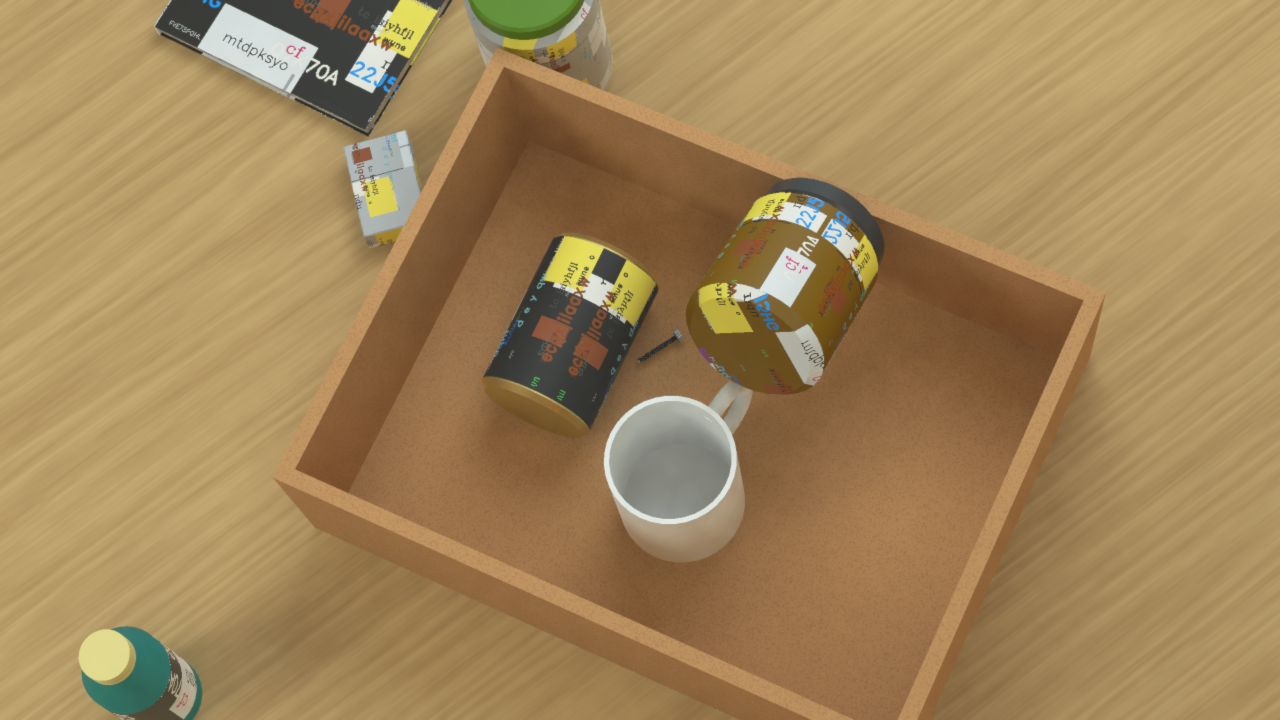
**What distance is the box at column 383, row 185 from the camera at (m)? Digits only.**
1.68

**What distance is the jar at column 786, row 286 from the camera at (m)? Digits only.**
1.48

**What distance is the bottle at column 138, row 676 from the camera at (m)? Digits only.**
1.50

**What distance is point column 1011, row 638 from the camera at (m)? Digits only.**
1.57

**What distance is the can at column 570, row 334 from the camera at (m)? Digits only.**
1.58

